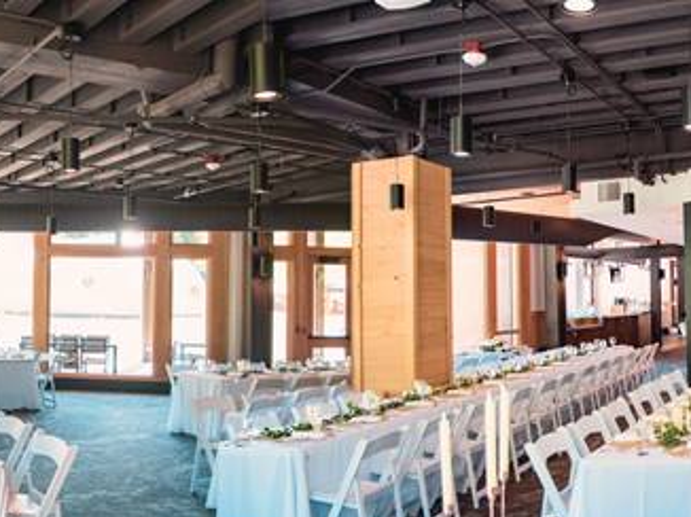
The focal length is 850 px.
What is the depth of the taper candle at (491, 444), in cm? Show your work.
Endpoints: (489, 391), (491, 497)
Actual size ≈ 23.9 cm
Apparent size = √((491 - 489)² + (497 - 391)²) = 106 px
Distance = focal length · actual size / apparent size = 850 · 23.9 / 106 = 191.7 cm
